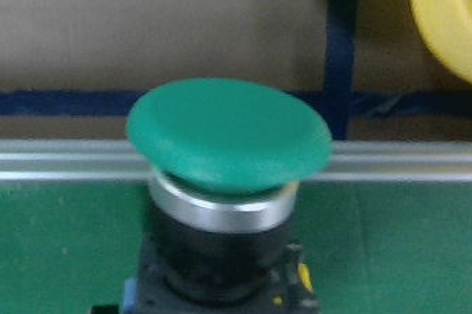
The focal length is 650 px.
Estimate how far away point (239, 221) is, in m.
0.13
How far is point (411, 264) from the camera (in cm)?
17.1
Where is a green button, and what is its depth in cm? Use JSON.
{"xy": [232, 136], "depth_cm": 13.0}
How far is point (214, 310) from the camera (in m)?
0.13
